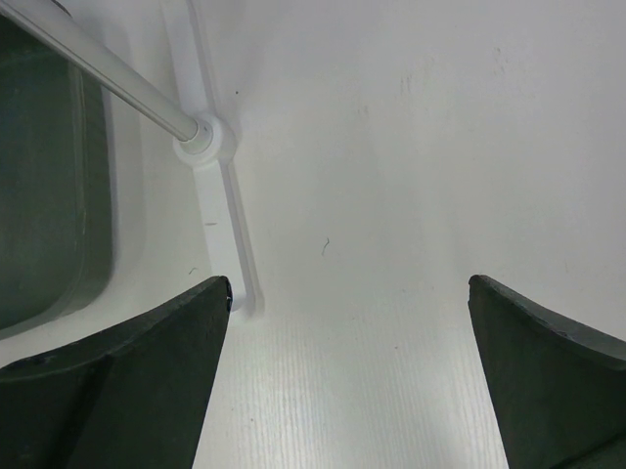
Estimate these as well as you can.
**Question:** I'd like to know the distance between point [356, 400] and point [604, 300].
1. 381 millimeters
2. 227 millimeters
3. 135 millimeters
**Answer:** 2.

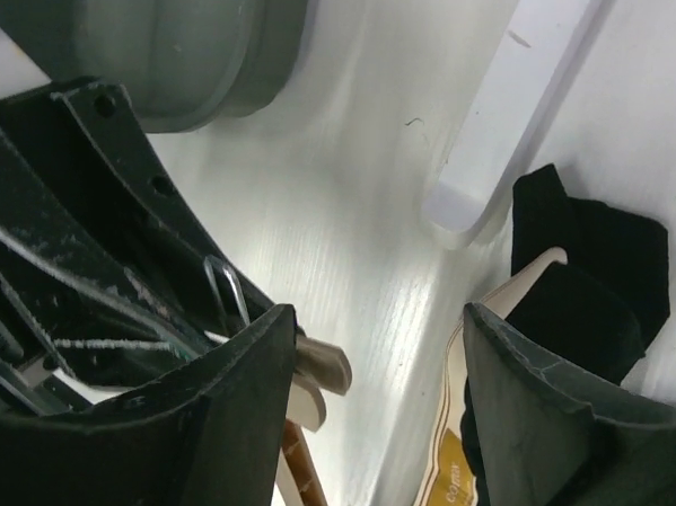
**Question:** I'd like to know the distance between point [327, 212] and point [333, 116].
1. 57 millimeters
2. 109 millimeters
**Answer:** 1.

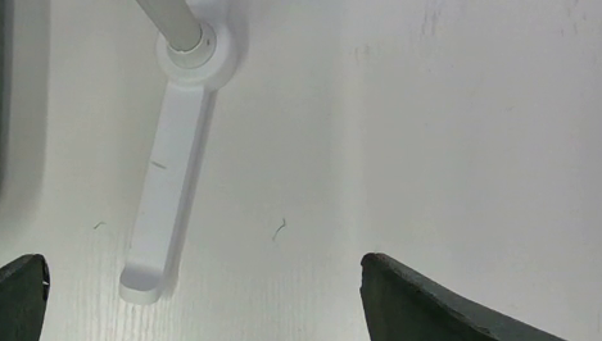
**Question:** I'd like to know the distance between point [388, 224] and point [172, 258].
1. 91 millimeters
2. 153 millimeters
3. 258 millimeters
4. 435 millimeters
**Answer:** 2.

